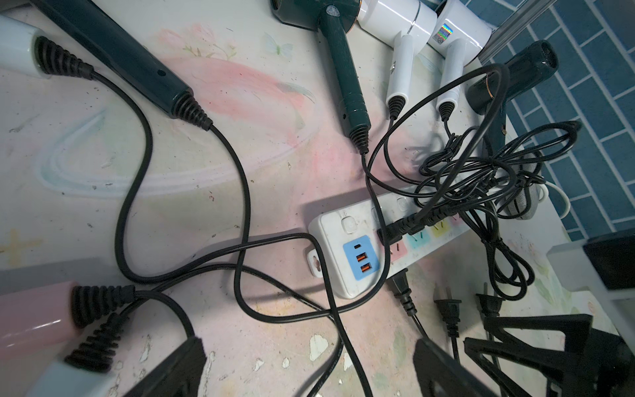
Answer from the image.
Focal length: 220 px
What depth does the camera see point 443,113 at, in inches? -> Approximately 15.6in.
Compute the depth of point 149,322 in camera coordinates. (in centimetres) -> Somewhere near 16.1cm.
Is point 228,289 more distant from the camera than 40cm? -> No.
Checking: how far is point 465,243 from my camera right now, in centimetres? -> Approximately 32.6cm.
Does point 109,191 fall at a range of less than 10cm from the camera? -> No.
